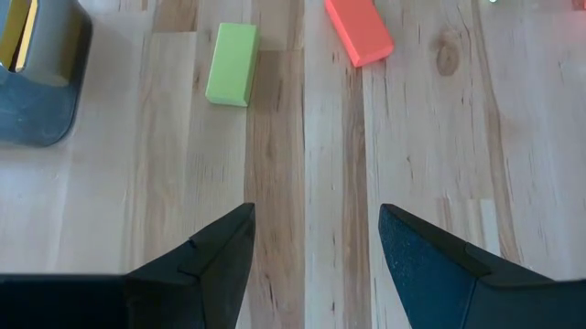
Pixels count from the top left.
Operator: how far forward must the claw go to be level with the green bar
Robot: 129 millimetres.
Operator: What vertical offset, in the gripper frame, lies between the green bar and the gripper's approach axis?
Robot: Offset is 45 millimetres up.
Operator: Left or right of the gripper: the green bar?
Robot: From what I can see, left.
